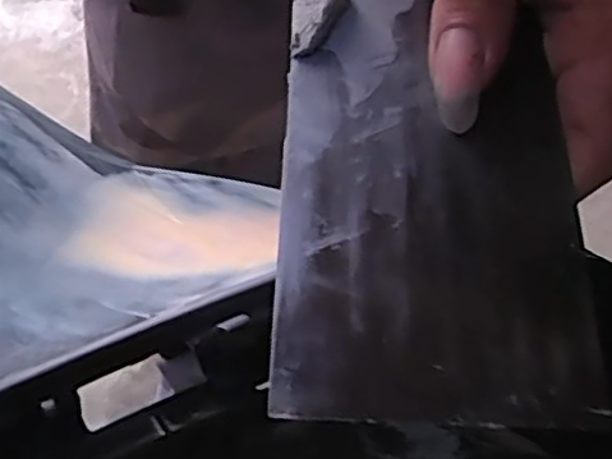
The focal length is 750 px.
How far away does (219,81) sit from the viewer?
1.649 ft

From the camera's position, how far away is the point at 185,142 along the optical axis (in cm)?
53.6

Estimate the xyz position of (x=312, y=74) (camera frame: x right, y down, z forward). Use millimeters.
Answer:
(2, -41, 196)

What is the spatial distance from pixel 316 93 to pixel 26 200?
0.291ft

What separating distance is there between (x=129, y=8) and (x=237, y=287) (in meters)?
0.304

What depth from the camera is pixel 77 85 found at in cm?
157.3

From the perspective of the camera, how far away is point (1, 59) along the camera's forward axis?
64.83 inches

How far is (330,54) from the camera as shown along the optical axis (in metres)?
0.199

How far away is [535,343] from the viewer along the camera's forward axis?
171 mm

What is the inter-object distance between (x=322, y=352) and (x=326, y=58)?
0.261 ft

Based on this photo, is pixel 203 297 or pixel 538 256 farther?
pixel 203 297

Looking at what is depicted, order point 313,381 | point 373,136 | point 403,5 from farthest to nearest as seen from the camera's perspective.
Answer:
point 403,5 > point 373,136 > point 313,381

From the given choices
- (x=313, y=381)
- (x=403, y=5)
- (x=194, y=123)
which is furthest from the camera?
(x=194, y=123)

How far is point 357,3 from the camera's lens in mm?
208

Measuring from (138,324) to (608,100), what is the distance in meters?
0.133

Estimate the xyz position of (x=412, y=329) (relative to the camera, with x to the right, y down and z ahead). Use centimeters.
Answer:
(2.4, 2.2, 17.0)

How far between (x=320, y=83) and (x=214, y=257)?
0.073 m

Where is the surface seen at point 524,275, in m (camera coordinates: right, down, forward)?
(0.052, 0.011, 0.177)

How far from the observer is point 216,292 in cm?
21.0

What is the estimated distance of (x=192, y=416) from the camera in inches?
7.48

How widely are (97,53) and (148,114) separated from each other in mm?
58

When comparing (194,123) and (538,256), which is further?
(194,123)

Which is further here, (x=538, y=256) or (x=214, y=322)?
(x=214, y=322)
